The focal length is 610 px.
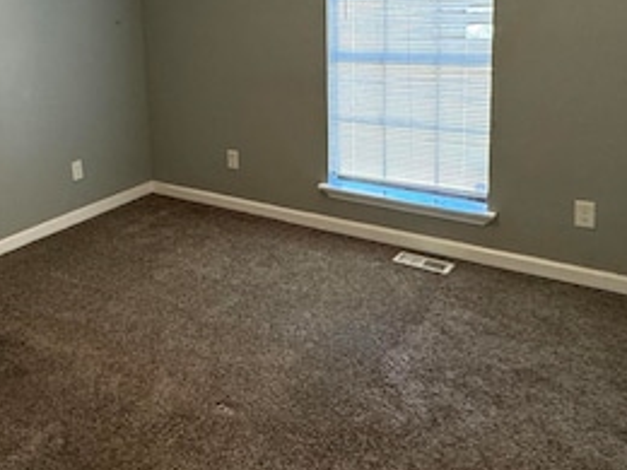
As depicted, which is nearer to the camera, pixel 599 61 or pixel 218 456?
pixel 218 456

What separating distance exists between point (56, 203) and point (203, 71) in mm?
1220

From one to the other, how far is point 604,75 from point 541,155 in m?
0.43

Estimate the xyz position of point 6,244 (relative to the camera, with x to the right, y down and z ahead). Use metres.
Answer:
(-1.72, 0.06, 3.26)

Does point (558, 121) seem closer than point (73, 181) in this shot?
Yes

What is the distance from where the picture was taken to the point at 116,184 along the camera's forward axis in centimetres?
393

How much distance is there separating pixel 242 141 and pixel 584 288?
6.20 ft

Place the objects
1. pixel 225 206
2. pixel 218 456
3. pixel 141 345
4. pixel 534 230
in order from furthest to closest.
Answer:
pixel 225 206 > pixel 534 230 > pixel 141 345 > pixel 218 456

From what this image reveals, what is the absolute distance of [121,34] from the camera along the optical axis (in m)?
3.65

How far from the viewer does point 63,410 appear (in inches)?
83.7

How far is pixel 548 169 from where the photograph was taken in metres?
3.02

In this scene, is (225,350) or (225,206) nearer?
(225,350)

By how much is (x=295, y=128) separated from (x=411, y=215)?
0.79 m

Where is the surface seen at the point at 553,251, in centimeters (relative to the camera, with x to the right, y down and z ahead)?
(105, 3, 316)

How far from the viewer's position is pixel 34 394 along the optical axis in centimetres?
220

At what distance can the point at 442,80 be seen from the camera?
3113 mm

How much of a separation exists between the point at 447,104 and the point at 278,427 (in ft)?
5.86

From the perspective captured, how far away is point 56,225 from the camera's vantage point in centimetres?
354

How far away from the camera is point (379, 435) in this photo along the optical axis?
215 centimetres

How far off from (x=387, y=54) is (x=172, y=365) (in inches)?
73.4

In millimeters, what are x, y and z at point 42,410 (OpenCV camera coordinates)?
(-934, 585, 2120)

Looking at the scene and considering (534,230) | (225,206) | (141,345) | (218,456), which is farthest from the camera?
(225,206)

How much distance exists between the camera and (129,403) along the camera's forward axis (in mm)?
2181
